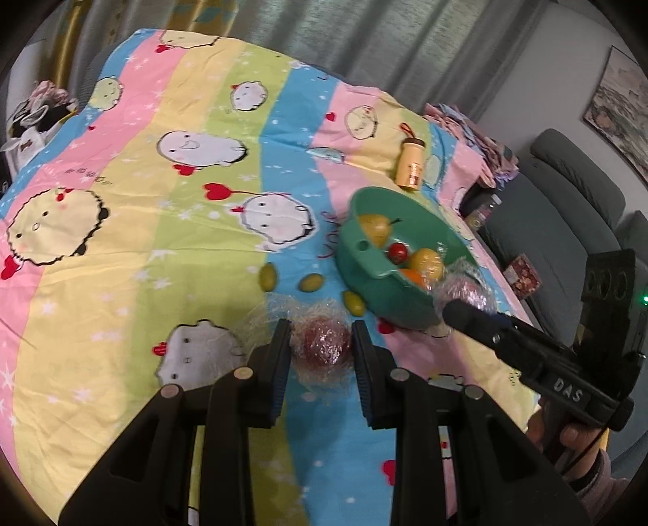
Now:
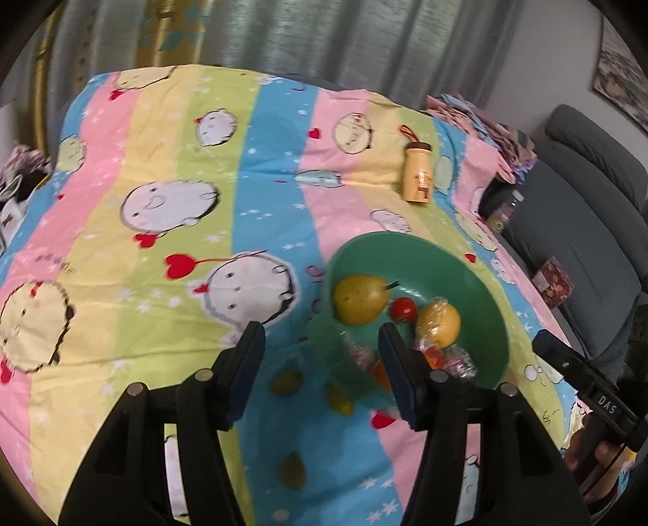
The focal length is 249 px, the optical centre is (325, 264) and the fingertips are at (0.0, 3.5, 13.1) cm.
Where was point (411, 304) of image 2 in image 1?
[404, 248]
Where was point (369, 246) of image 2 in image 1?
[377, 197]
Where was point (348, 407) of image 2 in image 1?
[359, 307]
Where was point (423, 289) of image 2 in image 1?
[413, 242]
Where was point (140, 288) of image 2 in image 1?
[181, 202]
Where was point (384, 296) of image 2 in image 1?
[388, 229]
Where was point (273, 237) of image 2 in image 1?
[295, 187]
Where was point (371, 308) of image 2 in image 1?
[379, 236]
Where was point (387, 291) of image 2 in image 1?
[391, 226]
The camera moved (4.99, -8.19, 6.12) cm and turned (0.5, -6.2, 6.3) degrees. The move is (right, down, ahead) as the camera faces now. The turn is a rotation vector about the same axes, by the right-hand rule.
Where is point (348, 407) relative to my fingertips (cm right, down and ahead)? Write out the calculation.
Match in image 1: (359, 307)
Lens distortion: too large to triangulate
Depth ≈ 19.1 cm
Right of the camera ≈ 2.0 cm
Down from the camera ≈ 12.5 cm
Offset = (right, down, depth) - fingertips = (2.0, 12.5, 19.1) - (0.0, 3.5, 13.1) = (2.0, 9.0, 6.0) cm
Would closing now pinch that exact spot? no
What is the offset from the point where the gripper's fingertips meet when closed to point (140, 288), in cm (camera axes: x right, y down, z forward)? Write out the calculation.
Match in image 1: (181, 202)
Lens distortion: too large to triangulate
Depth ≈ 21.7 cm
Right of the camera ≈ -20.2 cm
Down from the camera ≈ 2.7 cm
Offset = (right, down, depth) - fingertips = (-20.2, 2.7, 21.7) - (0.0, 3.5, 13.1) = (-20.2, -0.8, 8.6) cm
Would closing now pinch that exact spot? no
